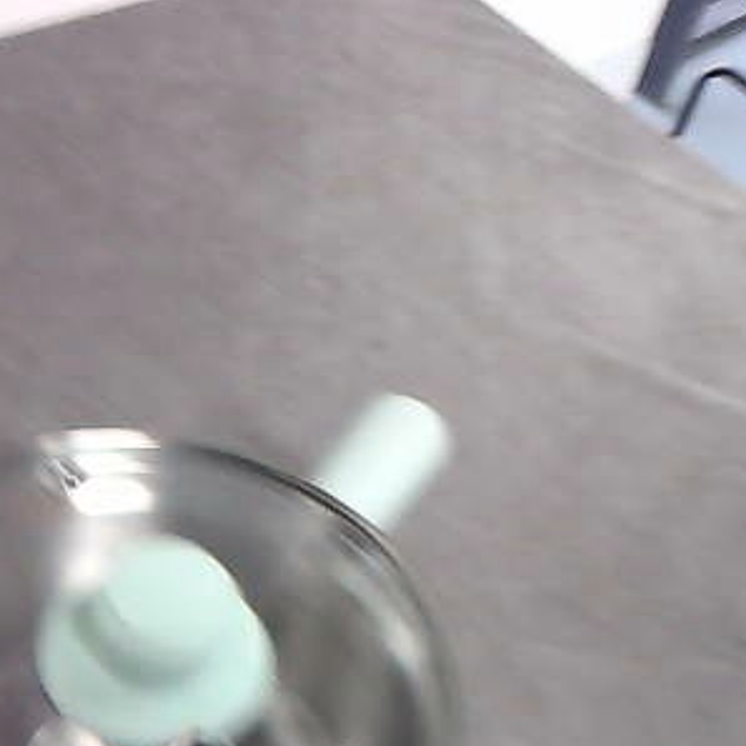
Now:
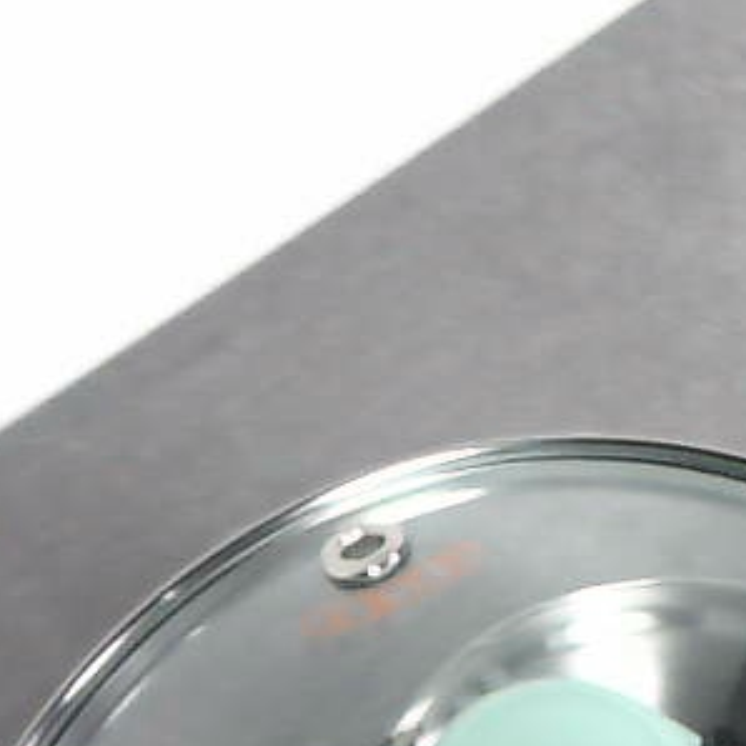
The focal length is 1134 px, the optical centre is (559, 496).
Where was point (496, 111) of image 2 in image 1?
[82, 27]
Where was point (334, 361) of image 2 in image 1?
out of view
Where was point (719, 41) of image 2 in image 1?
[323, 35]
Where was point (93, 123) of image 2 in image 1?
out of view
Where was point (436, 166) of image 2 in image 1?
[4, 59]
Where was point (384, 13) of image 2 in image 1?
out of view
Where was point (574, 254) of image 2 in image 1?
[142, 184]
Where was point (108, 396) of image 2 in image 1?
out of view
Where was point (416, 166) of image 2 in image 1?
out of view
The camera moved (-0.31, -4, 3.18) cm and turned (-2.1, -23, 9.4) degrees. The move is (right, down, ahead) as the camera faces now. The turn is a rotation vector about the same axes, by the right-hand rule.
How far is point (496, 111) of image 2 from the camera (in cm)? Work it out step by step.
Same point in image 1: (82, 27)
Lens distortion: small
With the camera's turn undone = (82, 27) rotated by (2.1, 23, -9.4) degrees = (491, 65)
Parallax in y = 65 − 111 = -46 px
Pixels from centre = 65 − 496 = -431 px
Depth = (focal length × move down − pixels from centre × move ahead) / parallax = (1134 × (-4) − (-431) × 3.18) / (-46) = (-4536 − (-1370.58)) / (-46) = -3165.42 / (-46) = 68.8 cm
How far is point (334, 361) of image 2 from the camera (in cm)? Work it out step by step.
Same point in image 1: out of view, so can't triangulate
Depth by eye ≈ 56.8 cm
